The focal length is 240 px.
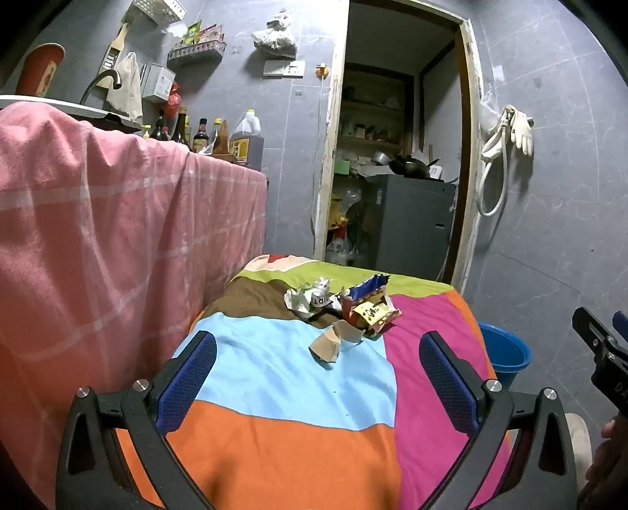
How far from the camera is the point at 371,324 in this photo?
0.995ft

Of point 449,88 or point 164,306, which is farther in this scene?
point 449,88

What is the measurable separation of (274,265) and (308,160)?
1.721 feet

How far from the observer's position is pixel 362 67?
171.7 cm

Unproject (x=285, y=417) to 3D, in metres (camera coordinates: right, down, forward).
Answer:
(-0.026, 0.134, 0.180)

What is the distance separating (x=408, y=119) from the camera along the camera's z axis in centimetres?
186.2

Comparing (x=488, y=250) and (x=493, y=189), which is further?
(x=488, y=250)

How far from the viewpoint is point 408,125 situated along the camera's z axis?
1.881 meters

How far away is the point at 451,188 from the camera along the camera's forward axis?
4.174 ft

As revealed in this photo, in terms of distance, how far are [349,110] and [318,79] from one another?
1.365m

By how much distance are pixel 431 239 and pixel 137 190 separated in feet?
4.816

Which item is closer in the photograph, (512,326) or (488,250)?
(512,326)

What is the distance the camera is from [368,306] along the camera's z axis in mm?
324

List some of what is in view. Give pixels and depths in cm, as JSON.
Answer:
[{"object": "torn brown paper scrap", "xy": [334, 343], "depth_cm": 26.7}, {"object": "crumpled white wrapper", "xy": [310, 297], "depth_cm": 32.2}, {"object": "patchwork cloth", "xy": [282, 451], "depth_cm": 14.6}]

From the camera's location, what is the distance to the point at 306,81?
77.6 cm

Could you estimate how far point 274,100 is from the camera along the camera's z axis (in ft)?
2.622

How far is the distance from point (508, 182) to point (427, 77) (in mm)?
1516

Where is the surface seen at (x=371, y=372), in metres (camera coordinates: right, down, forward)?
(0.060, 0.115, 0.234)
